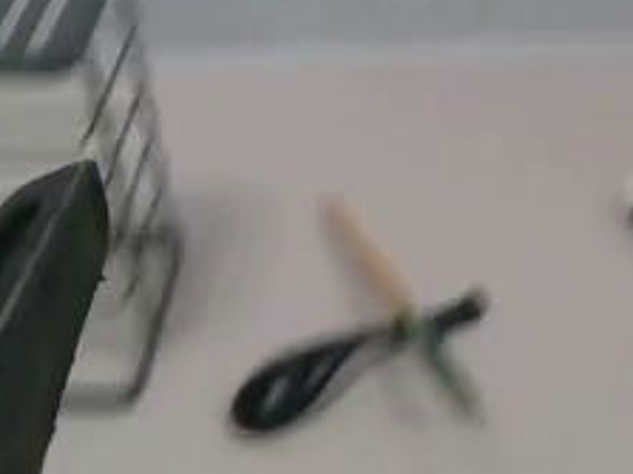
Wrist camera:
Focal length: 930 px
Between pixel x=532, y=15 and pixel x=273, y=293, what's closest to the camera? Pixel x=273, y=293
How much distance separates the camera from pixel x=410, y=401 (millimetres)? 483 mm
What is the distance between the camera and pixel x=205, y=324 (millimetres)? 539 mm
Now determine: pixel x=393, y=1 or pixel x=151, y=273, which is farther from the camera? Pixel x=393, y=1
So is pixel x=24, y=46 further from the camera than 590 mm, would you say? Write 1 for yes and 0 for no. 0
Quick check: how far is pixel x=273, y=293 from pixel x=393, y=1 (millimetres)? 371 mm
